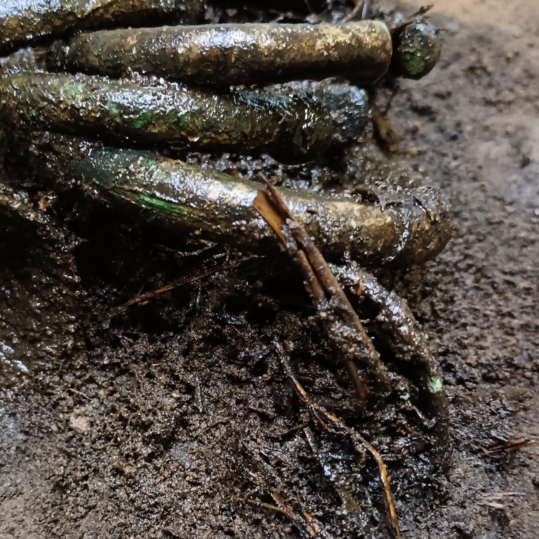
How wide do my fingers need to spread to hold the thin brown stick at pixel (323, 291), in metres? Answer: 0.005 meters
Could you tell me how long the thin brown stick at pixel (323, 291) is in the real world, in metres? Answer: 0.037 meters
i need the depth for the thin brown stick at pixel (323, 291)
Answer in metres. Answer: 0.140 meters
